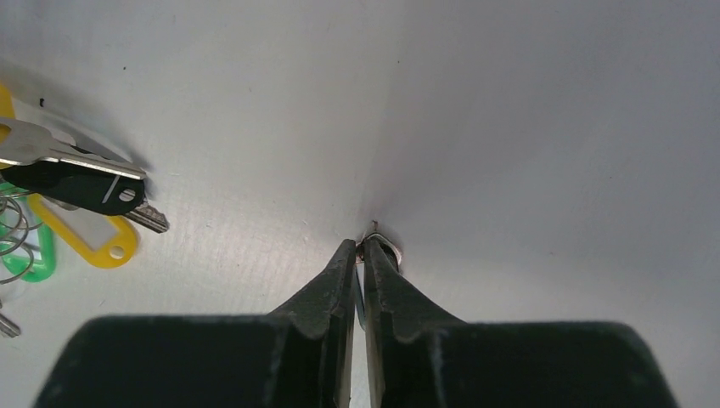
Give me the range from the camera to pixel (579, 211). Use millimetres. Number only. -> 155
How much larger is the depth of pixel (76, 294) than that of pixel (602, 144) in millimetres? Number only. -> 25
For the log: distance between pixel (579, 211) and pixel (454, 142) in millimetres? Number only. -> 62
